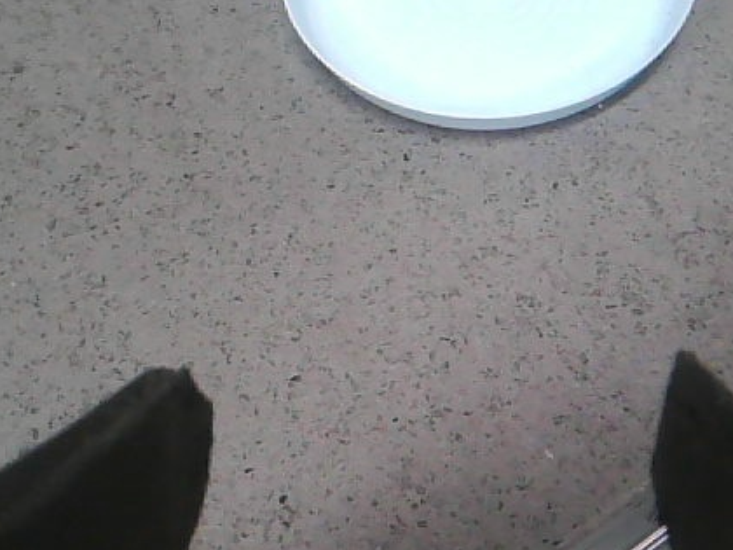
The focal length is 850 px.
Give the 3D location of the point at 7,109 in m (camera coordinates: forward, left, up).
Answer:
(0.385, 0.155, 0.072)

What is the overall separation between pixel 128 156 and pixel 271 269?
0.09m

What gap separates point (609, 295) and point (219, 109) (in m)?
0.18

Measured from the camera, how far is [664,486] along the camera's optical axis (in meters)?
0.11

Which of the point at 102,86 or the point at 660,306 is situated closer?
the point at 660,306

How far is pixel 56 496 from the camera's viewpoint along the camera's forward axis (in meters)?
0.08

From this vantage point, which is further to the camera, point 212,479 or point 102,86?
point 102,86

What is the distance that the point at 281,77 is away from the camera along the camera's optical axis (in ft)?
1.24

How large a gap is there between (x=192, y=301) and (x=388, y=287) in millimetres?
74

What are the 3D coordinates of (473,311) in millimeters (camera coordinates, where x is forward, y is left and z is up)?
(314, -40, -14)

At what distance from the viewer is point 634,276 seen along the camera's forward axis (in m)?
0.31

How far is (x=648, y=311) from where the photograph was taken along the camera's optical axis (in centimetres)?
30.6

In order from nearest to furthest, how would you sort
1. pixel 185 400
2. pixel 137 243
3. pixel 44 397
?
pixel 185 400
pixel 44 397
pixel 137 243

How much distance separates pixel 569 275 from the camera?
31.6 cm

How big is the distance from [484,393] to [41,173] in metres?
0.20

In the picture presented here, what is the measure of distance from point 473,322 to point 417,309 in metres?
0.02

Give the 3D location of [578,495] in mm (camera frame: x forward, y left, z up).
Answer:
(279, -69, -72)

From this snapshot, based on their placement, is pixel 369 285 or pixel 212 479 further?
pixel 369 285

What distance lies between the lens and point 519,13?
1.227 ft

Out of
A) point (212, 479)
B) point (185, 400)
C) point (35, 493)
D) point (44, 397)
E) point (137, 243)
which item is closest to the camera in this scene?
point (35, 493)

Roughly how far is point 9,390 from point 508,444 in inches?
7.04

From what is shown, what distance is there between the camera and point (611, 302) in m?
0.31

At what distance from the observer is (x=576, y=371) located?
0.30m
